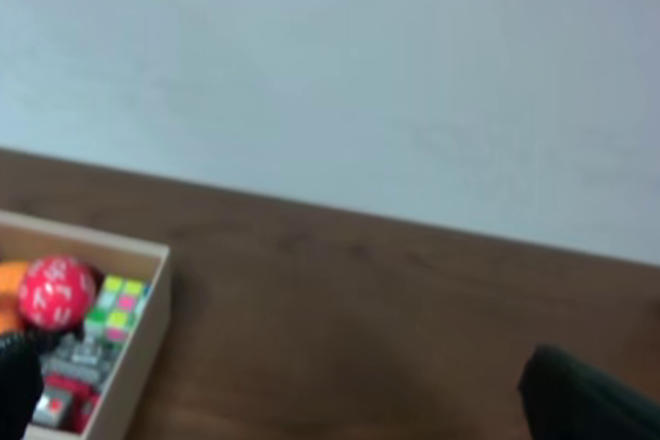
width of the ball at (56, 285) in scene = 0.061 meters
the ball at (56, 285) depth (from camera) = 0.429 meters
